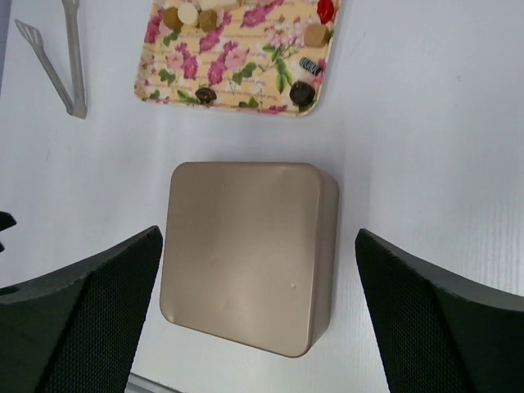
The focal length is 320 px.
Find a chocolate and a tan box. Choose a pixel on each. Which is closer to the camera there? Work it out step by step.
Chocolate: at (303, 93), depth: about 36.3 cm
Tan box: at (251, 228), depth: about 32.0 cm
Compare the depths: 32.0 < 36.3
Closer: tan box
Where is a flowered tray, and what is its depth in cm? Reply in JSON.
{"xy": [248, 59], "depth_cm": 41.1}
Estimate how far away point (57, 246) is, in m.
0.557
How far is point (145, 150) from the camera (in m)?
0.484
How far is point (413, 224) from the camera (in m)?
0.315
